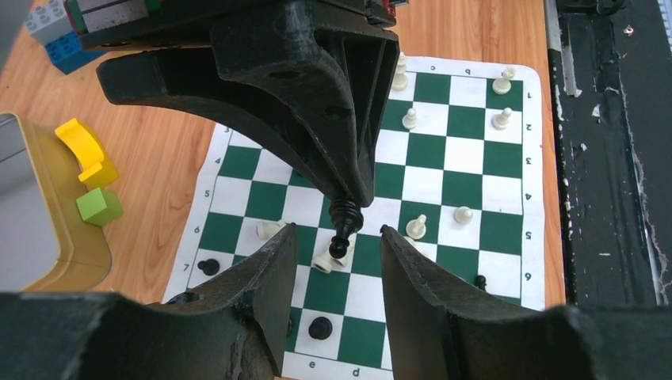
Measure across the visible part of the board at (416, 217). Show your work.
Physical size ≈ 33.7 cm
Endpoints: (187, 220), (543, 216)
Size in pixels = √((543 - 187)² + (220 - 216)²) = 356 px
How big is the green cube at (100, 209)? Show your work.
Physical size ≈ 3.4 cm
Endpoints: (91, 190), (107, 222)
Size in pixels = √((107 - 91)² + (222 - 190)²) = 36 px
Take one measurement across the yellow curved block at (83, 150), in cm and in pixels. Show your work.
Physical size ≈ 7.9 cm
Endpoints: (67, 122), (104, 186)
Size in pixels = √((104 - 67)² + (186 - 122)²) = 74 px
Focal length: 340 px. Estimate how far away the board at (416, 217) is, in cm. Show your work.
Distance = focal length × physical size / size in pixels = 340 × 33.7 / 356 = 32.2 cm
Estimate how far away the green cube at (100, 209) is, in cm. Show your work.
Distance = focal length × physical size / size in pixels = 340 × 3.4 / 36 = 32.1 cm
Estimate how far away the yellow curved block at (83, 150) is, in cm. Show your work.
Distance = focal length × physical size / size in pixels = 340 × 7.9 / 74 = 36.3 cm
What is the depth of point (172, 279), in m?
0.320
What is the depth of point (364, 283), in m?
0.305
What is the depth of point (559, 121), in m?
0.343
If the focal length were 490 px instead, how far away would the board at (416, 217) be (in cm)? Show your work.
Distance = focal length × physical size / size in pixels = 490 × 33.7 / 356 = 46.4 cm
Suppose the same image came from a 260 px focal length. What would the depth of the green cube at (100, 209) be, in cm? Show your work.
Distance = focal length × physical size / size in pixels = 260 × 3.4 / 36 = 24.6 cm
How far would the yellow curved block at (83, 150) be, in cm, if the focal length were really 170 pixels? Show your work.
Distance = focal length × physical size / size in pixels = 170 × 7.9 / 74 = 18.1 cm
